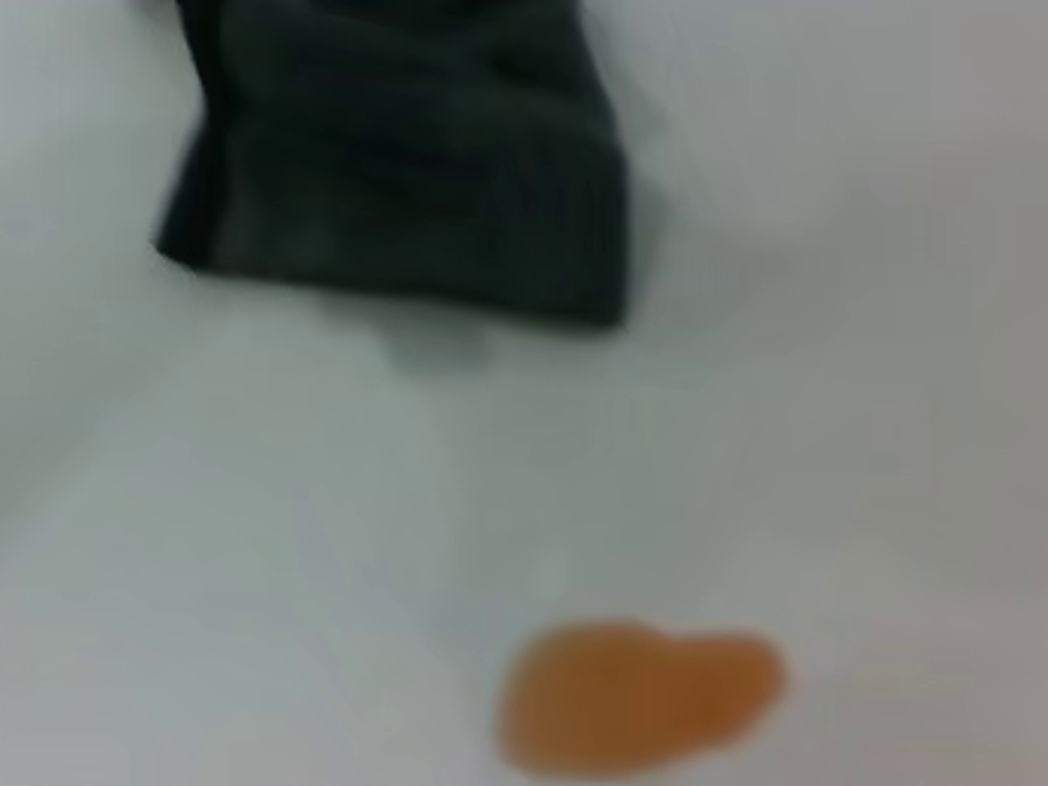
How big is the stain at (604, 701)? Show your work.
Real span: about 4.6 cm
Opposite edges: (504, 701), (778, 701)
Apparent span = 778 - 504 = 274 px
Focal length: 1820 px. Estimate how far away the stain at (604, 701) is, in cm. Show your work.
Distance = focal length * real span / apparent span = 1820 * 4.6 / 274 = 30.6 cm
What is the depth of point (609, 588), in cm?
32.8
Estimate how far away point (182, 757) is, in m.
0.321
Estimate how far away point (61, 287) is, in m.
0.399
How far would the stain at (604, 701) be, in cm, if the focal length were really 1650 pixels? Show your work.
Distance = focal length * real span / apparent span = 1650 * 4.6 / 274 = 27.7 cm
